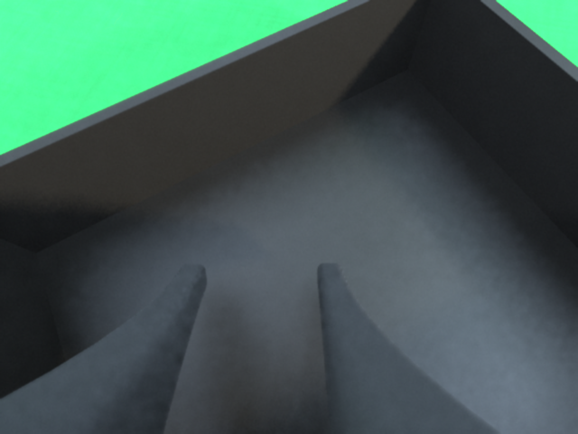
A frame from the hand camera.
The tray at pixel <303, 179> is located 4 cm from the end effector's fingertips.
Relative to my fingers, pixel <390, 73> is on my right.
In the gripper's camera frame, the direction toward pixel <341, 190> is up.
In end-effector coordinates, the vertical delta from the gripper's pointing axis to pixel <229, 56> is 6 cm up.
The side offset from the fingertips to pixel <229, 56> works out to 1 cm left.
